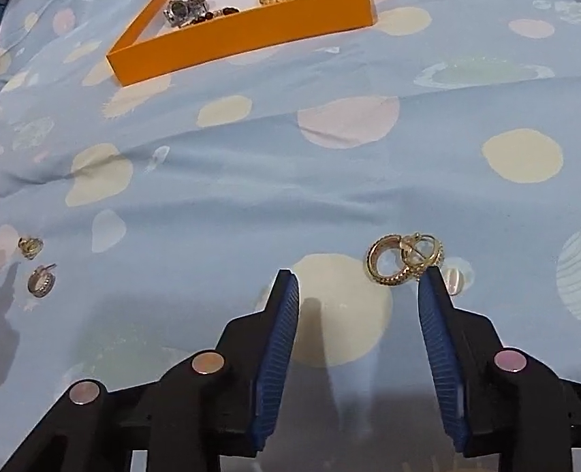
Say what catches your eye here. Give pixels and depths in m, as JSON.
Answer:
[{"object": "quilt", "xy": [494, 75], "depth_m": 0.189}]

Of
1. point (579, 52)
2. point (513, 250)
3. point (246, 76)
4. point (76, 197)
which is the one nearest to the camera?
point (513, 250)

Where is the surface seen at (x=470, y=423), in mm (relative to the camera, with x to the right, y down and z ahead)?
(30, 34, 65)

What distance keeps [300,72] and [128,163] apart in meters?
0.115

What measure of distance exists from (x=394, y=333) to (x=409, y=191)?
59mm

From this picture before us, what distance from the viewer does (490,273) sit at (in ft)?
0.429

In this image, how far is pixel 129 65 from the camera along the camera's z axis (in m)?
0.293

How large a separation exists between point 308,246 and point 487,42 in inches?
6.52

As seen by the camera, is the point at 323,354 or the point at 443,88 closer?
the point at 323,354

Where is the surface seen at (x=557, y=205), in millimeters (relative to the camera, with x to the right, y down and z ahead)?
(99, -9, 136)

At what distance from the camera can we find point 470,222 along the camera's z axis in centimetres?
14.5

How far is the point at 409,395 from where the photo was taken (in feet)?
0.386

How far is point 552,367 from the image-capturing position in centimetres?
10.5

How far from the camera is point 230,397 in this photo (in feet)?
0.252

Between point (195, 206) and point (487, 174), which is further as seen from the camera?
point (195, 206)

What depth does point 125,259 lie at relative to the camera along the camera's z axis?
187mm

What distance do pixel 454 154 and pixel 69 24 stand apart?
2.140 ft

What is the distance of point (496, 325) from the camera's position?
12.0 centimetres
